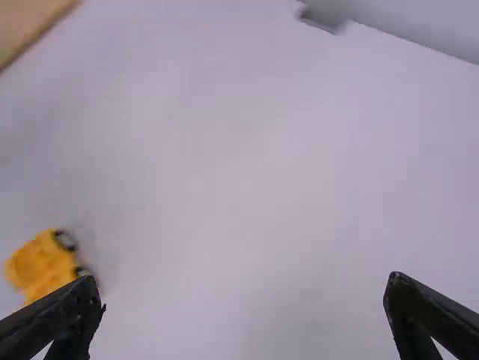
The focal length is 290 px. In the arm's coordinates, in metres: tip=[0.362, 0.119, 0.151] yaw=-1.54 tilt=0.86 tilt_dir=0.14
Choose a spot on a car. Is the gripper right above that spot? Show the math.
Car: pixel (46, 264)
Going straight down, the gripper lands at: (270, 302)
Offset right in the picture ≈ -0.214 m
Offset up in the picture ≈ 0.035 m
Picture right, in the arm's axes = (cos(yaw), sin(yaw)) = (cos(-1.54), sin(-1.54)) = (0.031, -1.000)
Picture up, in the arm's axes = (-sin(yaw), cos(yaw)) = (1.000, 0.031)
Move = offset right × picture right + offset up × picture up = -0.214 × (0.031, -1.000) + 0.035 × (1.000, 0.031) = (0.028, 0.215) m
Goal = tip + move = (0.362, 0.119) + (0.028, 0.215) = (0.390, 0.334) m
Length of the move = √(0.028² + 0.215²) = 0.217 m
Lined up (within 0.02 m)? 0.217 ≥ 0.02, so no
